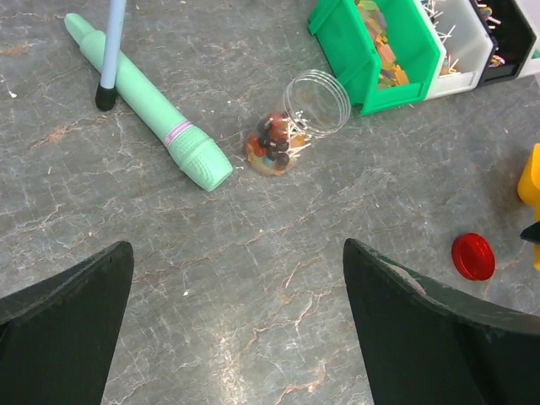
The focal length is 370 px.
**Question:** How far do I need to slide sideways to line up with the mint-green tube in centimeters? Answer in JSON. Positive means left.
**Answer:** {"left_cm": 4.0}

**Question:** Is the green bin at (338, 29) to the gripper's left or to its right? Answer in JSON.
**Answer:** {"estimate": "right"}

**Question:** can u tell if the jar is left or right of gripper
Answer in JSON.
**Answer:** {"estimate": "right"}

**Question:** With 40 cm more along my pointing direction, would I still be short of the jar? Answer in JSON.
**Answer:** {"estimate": false}

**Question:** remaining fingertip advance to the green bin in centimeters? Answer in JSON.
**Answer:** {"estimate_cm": 39.0}

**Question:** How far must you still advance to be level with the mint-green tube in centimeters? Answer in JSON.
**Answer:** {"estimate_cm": 18.2}

